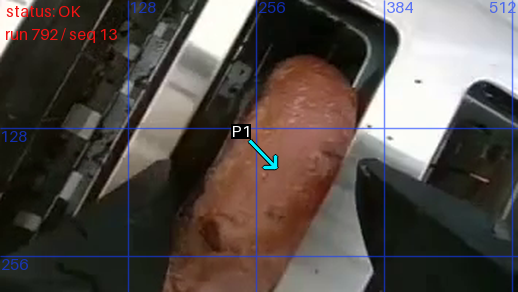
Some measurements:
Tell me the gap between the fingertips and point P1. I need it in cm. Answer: 0.4
